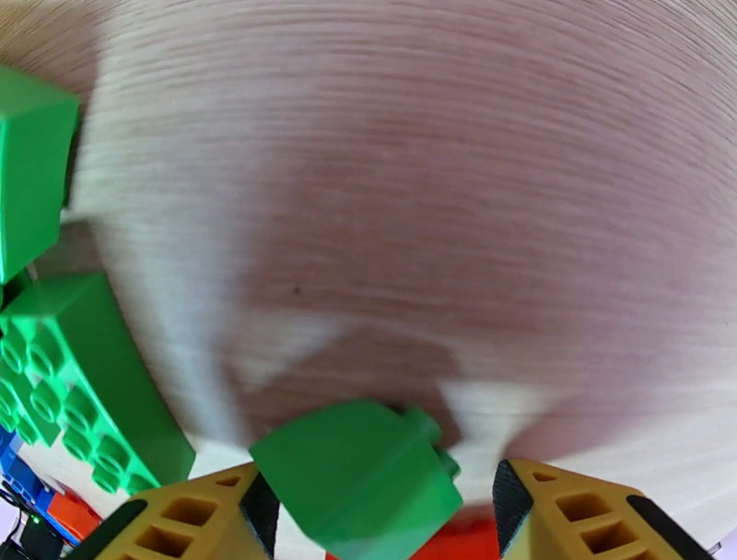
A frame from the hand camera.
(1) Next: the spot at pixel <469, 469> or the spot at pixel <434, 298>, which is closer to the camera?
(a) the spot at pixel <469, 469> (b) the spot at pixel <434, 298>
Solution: (b) the spot at pixel <434, 298>
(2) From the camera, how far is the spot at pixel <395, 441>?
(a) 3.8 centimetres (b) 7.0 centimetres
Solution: (b) 7.0 centimetres
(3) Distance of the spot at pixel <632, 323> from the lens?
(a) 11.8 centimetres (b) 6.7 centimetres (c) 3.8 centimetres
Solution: (b) 6.7 centimetres
